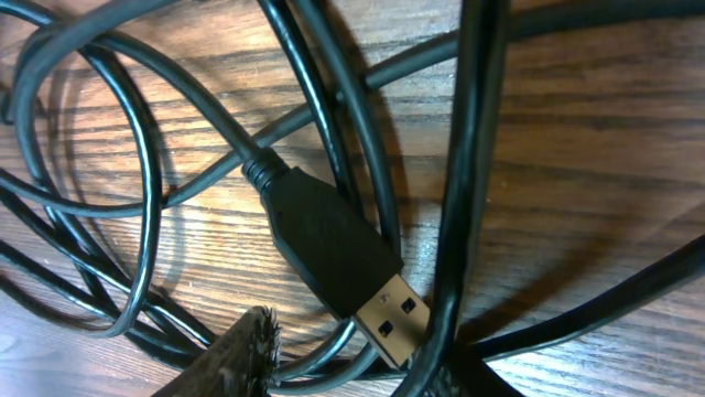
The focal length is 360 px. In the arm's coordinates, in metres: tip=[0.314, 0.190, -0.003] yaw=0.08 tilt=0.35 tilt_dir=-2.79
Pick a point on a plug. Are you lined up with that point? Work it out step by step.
Plug: pixel (334, 248)
Going straight down, the gripper lands at: (352, 320)
Offset right in the image ~ 0.000 m
Offset up in the image ~ 0.032 m
Image right, in the arm's axes = (cos(yaw), sin(yaw)) = (cos(0.08), sin(0.08)) = (0.997, 0.080)
Image up, in the arm's axes = (-sin(yaw), cos(yaw)) = (-0.080, 0.997)
Move = offset right * image right + offset up * image up = 0.000 * (0.997, 0.080) + 0.032 * (-0.080, 0.997) = (-0.003, 0.032) m
Goal = tip + move = (0.314, 0.190) + (-0.003, 0.032) = (0.311, 0.222) m
Distance to move = sqrt((-0.003)**2 + 0.032**2) = 0.032 m
Lined up (within 0.02 m)? 0.032 >= 0.02, so no
